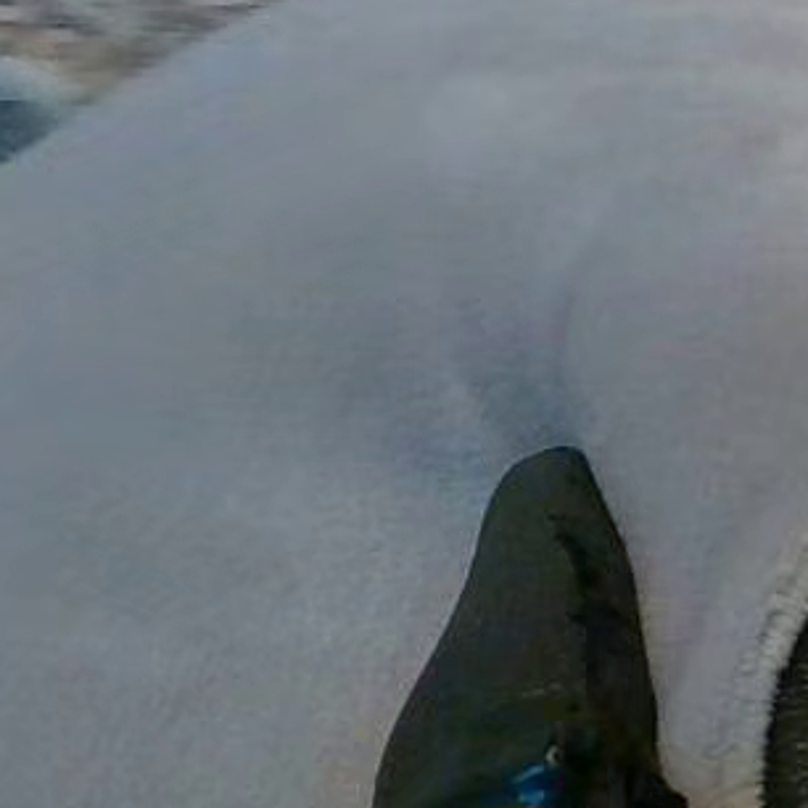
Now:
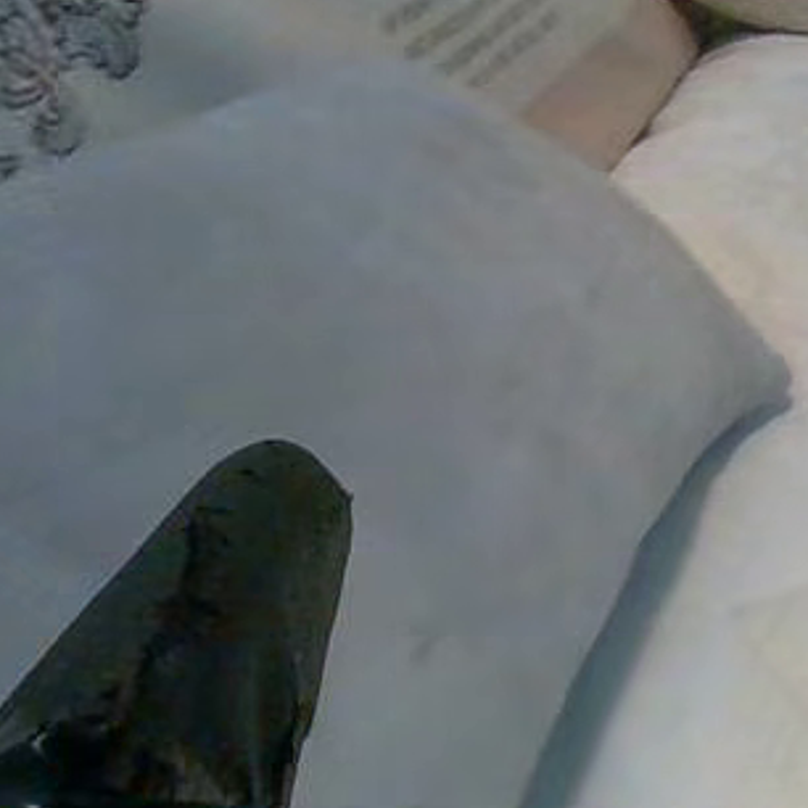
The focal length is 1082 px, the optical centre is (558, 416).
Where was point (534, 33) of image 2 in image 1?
out of view
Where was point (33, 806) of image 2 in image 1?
on the gripper
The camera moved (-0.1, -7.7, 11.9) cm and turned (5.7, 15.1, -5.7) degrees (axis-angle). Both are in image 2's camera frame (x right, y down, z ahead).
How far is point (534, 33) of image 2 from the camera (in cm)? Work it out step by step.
In image 1: out of view, so can't triangulate
Depth by eye ≈ 77.8 cm
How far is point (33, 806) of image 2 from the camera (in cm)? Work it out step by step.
In image 1: it moves with the camera, so can't triangulate
Depth by eye ≈ 5.8 cm
